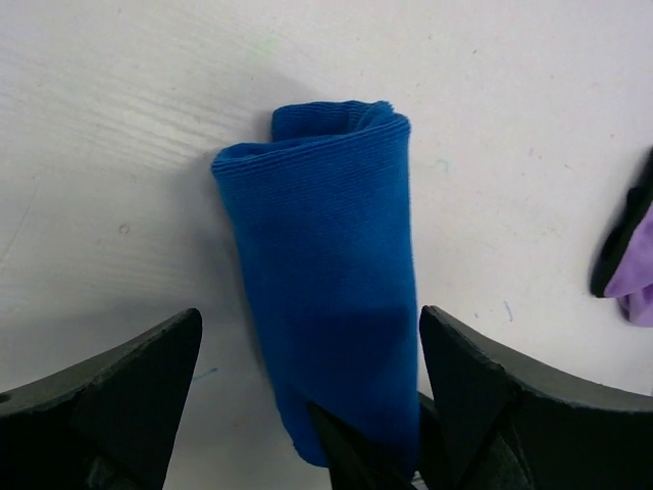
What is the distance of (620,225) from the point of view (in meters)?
0.426

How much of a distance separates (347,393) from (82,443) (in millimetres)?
103

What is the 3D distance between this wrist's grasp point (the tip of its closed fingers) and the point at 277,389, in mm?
62

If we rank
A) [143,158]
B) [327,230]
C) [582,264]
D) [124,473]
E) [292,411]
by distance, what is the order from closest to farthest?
[124,473] → [327,230] → [143,158] → [292,411] → [582,264]

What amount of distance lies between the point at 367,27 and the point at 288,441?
0.239 m

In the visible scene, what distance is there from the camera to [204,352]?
0.194m

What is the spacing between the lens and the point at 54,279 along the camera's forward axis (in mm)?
155

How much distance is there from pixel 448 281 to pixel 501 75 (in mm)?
156

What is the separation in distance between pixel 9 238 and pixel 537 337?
0.396 m

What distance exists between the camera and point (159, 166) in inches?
6.70

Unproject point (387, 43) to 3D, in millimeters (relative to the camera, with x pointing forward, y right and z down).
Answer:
(228, 31, -118)

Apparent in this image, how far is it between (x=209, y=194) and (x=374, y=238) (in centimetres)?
8.5

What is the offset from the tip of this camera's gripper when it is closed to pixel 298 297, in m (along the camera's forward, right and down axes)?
(0.002, -0.005, -0.006)

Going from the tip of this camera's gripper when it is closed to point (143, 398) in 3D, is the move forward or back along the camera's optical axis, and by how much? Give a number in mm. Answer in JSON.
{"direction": "back", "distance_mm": 47}

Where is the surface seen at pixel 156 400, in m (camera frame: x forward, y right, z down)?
(0.108, -0.049, 0.042)

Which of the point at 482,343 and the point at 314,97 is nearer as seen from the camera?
the point at 482,343

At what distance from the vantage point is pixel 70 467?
73 mm

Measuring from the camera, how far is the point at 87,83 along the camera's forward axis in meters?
0.151

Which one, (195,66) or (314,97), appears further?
(314,97)

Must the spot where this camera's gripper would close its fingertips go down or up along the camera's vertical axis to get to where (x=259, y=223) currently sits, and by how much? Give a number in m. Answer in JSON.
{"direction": "up", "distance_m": 0.034}

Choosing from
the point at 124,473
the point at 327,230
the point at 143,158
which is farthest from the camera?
the point at 143,158

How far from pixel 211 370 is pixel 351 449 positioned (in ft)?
0.260

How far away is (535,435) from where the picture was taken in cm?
6.9

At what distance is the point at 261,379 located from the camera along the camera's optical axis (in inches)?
8.42

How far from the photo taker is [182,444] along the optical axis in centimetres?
19.4

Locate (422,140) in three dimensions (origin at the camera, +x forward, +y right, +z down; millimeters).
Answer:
(254, 57, -69)

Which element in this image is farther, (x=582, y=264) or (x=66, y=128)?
(x=582, y=264)
